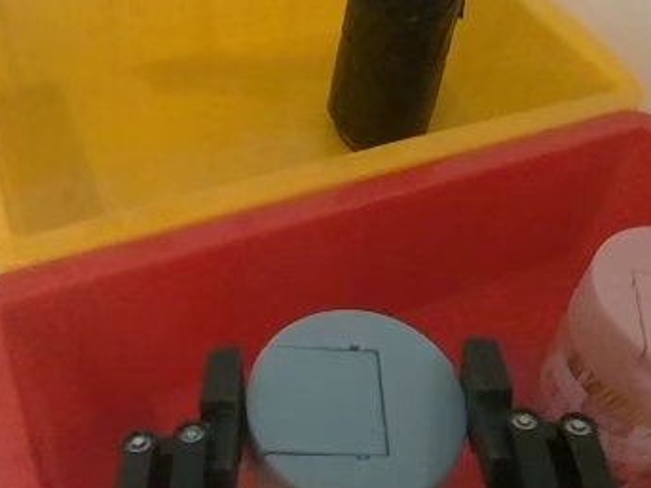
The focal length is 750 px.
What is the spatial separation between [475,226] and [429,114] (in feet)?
0.274

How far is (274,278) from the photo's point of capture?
230 millimetres

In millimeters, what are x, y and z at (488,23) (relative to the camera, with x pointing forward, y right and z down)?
(337, 75, -101)

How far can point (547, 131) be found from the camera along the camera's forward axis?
259 millimetres

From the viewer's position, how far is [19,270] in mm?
196

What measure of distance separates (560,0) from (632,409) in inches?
10.06

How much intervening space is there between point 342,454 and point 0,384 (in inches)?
3.22

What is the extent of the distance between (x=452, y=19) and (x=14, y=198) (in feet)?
0.624

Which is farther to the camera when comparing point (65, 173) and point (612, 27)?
point (612, 27)

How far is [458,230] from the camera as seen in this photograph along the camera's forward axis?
0.257 metres

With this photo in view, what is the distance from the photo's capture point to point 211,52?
1.218ft

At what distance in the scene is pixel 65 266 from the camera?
19.9cm

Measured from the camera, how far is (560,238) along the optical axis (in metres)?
0.290

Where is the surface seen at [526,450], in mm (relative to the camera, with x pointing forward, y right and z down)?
(148, 40, 41)

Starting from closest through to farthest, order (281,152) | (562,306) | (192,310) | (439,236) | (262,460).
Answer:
(262,460) → (192,310) → (439,236) → (562,306) → (281,152)

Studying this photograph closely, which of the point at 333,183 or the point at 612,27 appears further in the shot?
the point at 612,27

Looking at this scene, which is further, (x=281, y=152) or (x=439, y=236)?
(x=281, y=152)

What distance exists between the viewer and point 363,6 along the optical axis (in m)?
0.285

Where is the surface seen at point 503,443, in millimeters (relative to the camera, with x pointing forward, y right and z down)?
(153, 36, 41)

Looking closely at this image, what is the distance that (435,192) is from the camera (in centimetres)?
23.8

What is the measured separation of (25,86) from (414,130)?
0.180 metres

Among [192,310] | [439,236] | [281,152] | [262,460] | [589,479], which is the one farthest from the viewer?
[281,152]

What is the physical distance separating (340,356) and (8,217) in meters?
0.105
